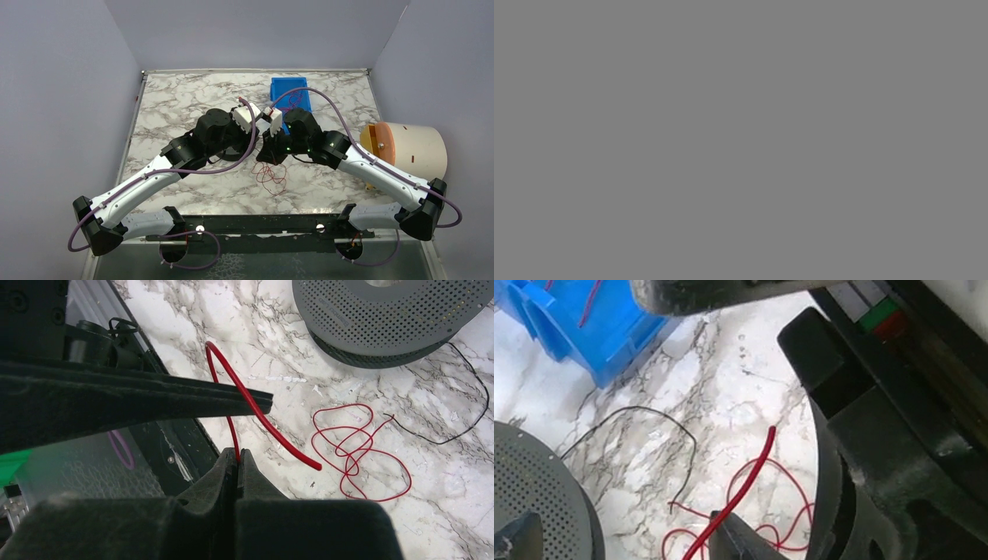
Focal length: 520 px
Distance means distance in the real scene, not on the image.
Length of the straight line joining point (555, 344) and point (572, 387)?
About 1.7 inches, straight-line.
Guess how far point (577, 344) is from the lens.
Point (577, 344) sits about 14.9 inches away.
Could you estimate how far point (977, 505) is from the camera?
It's about 3.8 inches away.
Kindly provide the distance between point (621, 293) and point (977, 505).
I'd say 17.3 inches.
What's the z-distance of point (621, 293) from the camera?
Its depth is about 19.2 inches.
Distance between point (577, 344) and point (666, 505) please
Somewhere around 5.8 inches.
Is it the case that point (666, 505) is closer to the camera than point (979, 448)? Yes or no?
no
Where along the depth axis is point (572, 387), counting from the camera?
It's roughly 17.8 inches from the lens.
